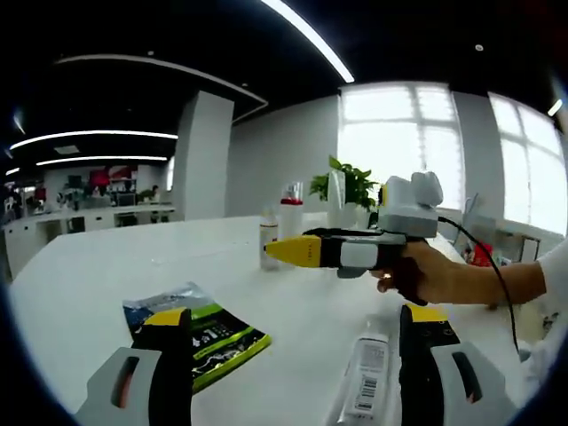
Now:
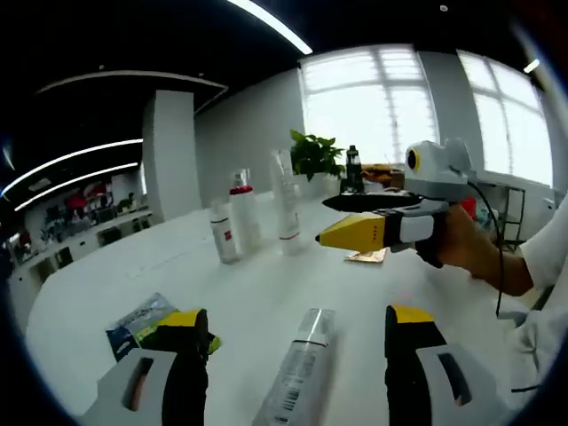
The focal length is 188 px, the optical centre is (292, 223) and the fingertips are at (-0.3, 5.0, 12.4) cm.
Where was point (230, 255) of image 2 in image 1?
[272, 262]
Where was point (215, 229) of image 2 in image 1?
[263, 233]
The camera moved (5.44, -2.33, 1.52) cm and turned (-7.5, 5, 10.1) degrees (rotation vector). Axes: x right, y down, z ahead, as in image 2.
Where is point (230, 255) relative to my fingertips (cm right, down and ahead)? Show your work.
Match in image 1: (272, 262)
Lens distortion: too large to triangulate
Depth ≈ 31.8 cm
Right of the camera ≈ -11.0 cm
Down from the camera ≈ 5.7 cm
From the fingertips = (right, down, depth) - fingertips = (-11.0, 5.7, 31.8) - (-0.3, 5.0, 12.4) = (-10.7, 0.7, 19.4) cm
Between the fingers? no
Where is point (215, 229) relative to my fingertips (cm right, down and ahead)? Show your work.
Match in image 1: (263, 233)
Lens distortion: too large to triangulate
Depth ≈ 30.4 cm
Right of the camera ≈ -13.3 cm
Down from the camera ≈ 1.1 cm
From the fingertips = (right, down, depth) - fingertips = (-13.3, 1.1, 30.4) - (-0.3, 5.0, 12.4) = (-13.0, -3.9, 18.0) cm
Between the fingers? no
